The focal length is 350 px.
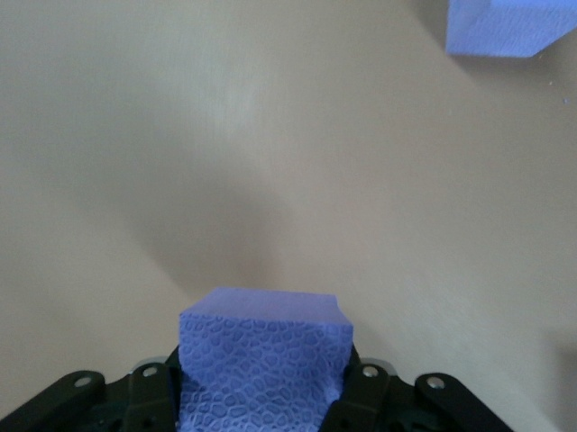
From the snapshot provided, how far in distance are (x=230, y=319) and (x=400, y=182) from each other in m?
0.185

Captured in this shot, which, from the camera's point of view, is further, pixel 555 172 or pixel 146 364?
pixel 555 172

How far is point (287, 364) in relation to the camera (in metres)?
0.108

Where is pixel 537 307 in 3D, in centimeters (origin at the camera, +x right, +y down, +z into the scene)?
(18.2, 6.5, 25.5)

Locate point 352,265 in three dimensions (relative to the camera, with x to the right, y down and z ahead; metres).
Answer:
(0.045, 0.033, 0.258)

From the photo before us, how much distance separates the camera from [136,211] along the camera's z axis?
26.0cm

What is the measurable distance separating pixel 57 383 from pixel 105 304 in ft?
0.601

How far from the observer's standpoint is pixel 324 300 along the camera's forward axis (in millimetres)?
165

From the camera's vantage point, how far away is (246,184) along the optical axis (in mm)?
257

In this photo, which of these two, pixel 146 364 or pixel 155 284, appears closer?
pixel 146 364

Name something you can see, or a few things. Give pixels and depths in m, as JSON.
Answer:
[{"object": "purple block", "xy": [261, 355], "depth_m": 0.107}]

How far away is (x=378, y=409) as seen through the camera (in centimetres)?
9.6

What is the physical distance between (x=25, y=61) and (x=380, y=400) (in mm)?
320

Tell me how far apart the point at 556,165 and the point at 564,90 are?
53 mm

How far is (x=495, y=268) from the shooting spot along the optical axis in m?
0.255

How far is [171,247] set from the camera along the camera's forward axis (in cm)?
26.1

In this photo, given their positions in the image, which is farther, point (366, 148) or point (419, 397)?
point (366, 148)

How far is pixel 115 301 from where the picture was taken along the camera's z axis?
0.867ft
